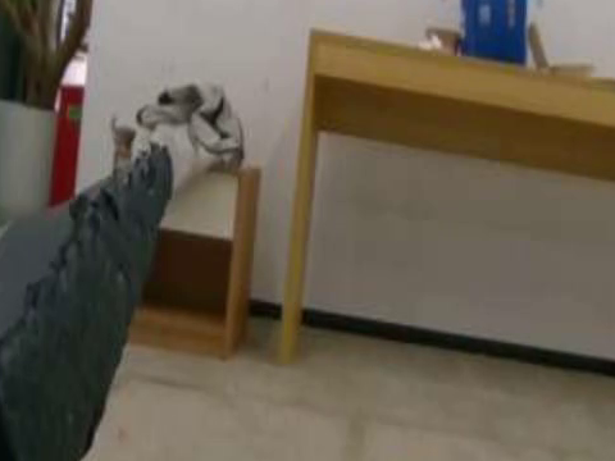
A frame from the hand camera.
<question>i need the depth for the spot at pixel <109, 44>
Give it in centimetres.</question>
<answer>Roughly 244 cm from the viewpoint.</answer>
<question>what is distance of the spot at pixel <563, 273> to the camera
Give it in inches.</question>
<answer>89 in or so.</answer>
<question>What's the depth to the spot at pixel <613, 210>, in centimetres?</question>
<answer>222 cm or so.</answer>
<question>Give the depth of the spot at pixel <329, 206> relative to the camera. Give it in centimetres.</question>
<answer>Approximately 236 cm.</answer>
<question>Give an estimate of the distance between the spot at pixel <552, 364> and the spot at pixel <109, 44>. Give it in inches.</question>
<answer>My estimate is 75 in.</answer>
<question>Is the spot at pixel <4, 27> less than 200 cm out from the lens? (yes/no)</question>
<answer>No</answer>
